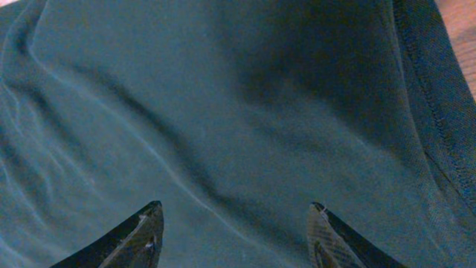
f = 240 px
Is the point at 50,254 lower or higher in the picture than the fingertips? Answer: In the picture, the point at 50,254 appears lower than the fingertips.
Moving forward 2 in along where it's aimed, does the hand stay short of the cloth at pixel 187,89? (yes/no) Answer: yes
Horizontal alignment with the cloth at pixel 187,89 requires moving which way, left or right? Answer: Hmm, left.
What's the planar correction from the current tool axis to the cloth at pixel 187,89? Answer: It's 1.5 in to the left and 1.0 in up.
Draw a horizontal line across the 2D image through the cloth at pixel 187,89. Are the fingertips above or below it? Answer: In the 2D image, the fingertips are below the cloth at pixel 187,89.
